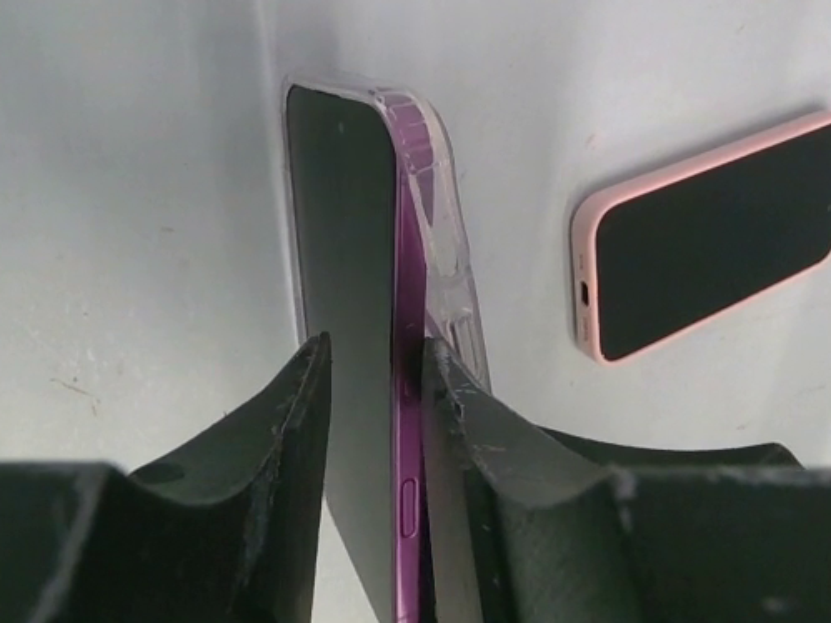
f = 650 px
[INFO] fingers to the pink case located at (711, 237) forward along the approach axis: 0.101 m
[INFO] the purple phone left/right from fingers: Left by 0.006 m
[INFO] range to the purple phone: 0.164 m
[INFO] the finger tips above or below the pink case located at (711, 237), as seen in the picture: Below
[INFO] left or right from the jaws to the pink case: Right
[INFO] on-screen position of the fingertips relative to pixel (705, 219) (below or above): Below
